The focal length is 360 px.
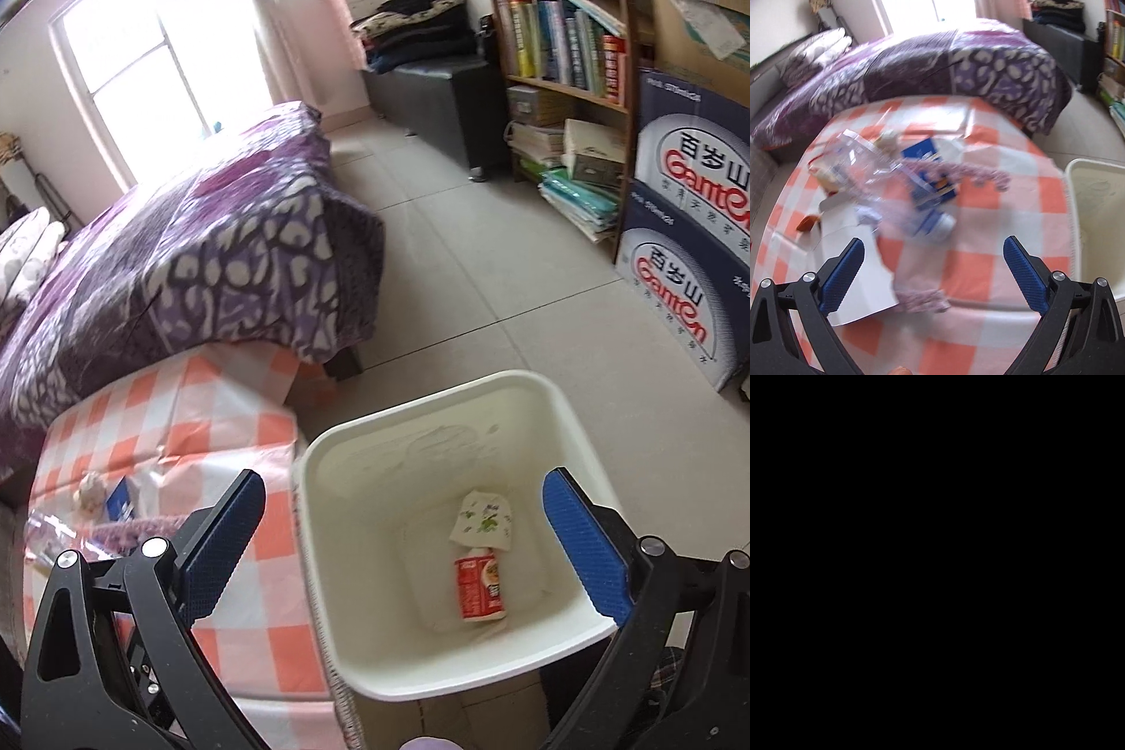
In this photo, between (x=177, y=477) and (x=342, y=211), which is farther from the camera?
(x=342, y=211)

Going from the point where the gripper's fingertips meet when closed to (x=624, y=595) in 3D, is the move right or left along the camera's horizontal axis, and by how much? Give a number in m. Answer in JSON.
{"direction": "right", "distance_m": 0.039}

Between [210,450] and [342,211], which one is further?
[342,211]

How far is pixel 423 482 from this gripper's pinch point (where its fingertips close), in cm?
28.4

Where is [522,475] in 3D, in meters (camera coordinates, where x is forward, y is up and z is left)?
(0.388, -0.121, -0.175)

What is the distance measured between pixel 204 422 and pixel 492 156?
1.048 meters

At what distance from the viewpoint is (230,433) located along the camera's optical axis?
0.350 m

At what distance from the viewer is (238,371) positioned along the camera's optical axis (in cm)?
45.8

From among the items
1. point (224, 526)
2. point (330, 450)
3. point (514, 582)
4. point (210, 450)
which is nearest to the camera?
point (224, 526)

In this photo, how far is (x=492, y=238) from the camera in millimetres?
808

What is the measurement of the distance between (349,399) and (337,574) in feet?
1.346

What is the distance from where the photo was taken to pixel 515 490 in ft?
1.415

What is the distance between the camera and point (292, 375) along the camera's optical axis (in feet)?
1.674

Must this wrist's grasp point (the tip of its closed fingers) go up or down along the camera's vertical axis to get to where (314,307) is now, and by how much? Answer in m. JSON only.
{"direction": "up", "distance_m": 0.123}

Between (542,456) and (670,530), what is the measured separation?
1.006ft

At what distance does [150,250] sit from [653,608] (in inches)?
26.86

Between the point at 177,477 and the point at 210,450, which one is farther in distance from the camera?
the point at 210,450

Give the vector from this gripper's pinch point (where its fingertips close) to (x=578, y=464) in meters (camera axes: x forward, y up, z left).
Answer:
(0.107, -0.032, -0.143)

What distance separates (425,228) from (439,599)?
2.833ft

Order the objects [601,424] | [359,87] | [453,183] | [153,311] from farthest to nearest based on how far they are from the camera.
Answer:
[359,87], [453,183], [601,424], [153,311]

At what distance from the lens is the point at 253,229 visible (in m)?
0.413

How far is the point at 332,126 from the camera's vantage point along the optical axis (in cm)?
188.9

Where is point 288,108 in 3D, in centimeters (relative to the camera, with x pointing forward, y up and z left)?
(111.6, 107.7, 37.8)

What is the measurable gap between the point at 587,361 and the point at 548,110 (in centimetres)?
67.6

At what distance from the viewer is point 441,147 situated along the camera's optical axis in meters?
1.073

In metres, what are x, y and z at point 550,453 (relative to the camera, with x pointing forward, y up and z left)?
(0.291, -0.072, -0.159)

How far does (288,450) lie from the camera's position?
321 millimetres
